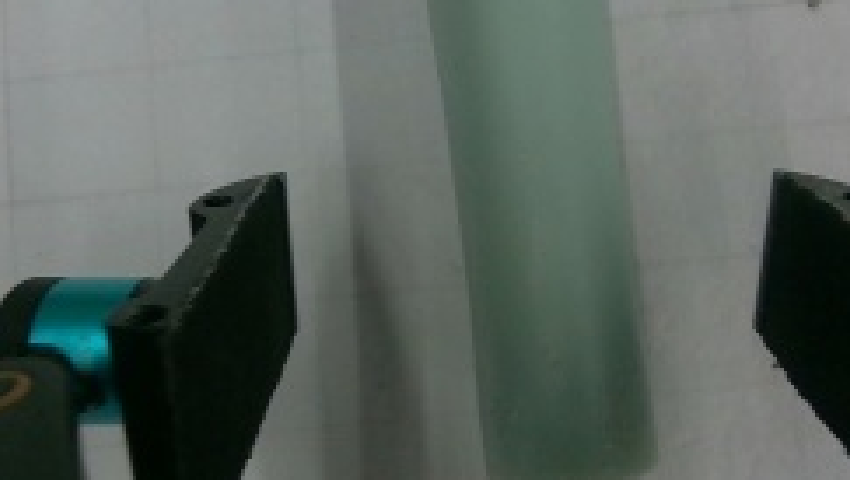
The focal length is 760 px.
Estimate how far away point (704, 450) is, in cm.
11.4
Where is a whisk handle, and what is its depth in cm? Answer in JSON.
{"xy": [540, 180], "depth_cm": 9.5}
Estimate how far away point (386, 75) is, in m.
0.120
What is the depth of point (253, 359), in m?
0.080
